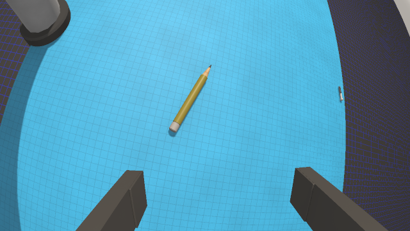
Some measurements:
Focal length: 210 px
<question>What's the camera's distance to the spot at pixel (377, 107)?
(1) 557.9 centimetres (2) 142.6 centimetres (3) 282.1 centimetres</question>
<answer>2</answer>
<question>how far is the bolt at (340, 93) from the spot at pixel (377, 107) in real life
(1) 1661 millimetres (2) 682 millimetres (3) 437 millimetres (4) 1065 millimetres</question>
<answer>1</answer>
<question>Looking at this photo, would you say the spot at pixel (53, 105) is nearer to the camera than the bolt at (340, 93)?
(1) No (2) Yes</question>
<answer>2</answer>
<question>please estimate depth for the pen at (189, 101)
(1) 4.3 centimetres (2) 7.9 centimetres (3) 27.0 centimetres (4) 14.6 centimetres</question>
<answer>3</answer>
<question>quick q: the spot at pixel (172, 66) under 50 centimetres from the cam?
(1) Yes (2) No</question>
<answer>1</answer>
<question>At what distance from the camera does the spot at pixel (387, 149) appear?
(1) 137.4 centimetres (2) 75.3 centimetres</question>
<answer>1</answer>
